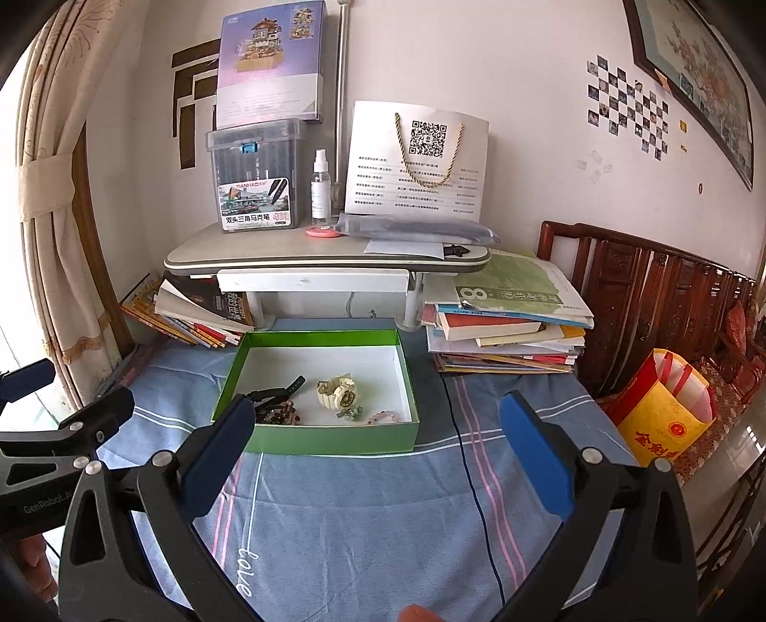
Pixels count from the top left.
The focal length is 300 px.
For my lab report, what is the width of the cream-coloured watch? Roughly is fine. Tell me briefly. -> Maybe 6cm.
